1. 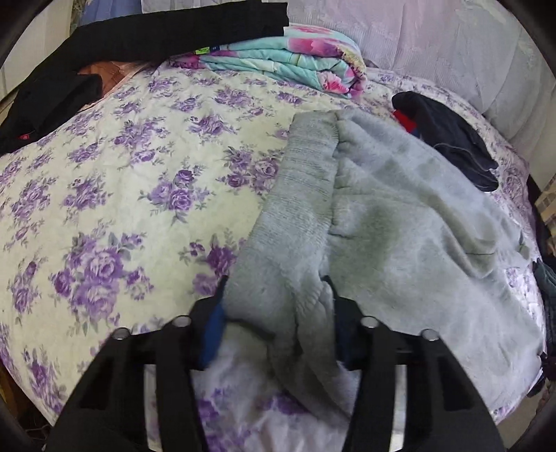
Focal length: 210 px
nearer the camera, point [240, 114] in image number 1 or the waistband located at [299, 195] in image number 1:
waistband located at [299, 195] in image number 1
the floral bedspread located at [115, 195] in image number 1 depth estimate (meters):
0.141
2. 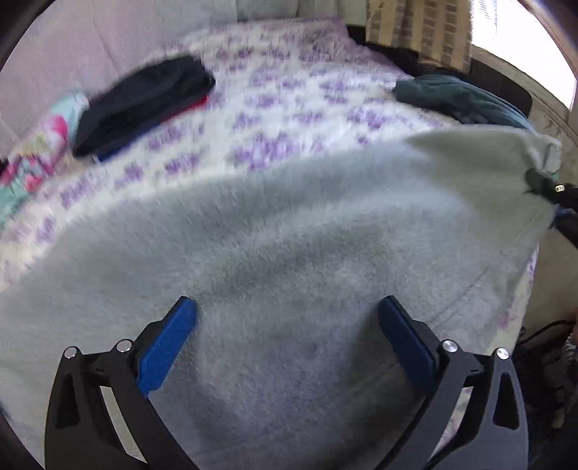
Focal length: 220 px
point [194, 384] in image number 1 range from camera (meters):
0.083
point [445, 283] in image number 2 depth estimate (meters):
0.110
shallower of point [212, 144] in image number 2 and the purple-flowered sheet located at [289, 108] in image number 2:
point [212, 144] in image number 2
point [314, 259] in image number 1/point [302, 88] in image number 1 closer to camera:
point [314, 259] in image number 1
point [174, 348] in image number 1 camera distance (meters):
0.061
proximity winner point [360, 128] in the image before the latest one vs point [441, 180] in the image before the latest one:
point [360, 128] in the image before the latest one
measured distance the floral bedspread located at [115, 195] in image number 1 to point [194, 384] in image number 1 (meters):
0.154
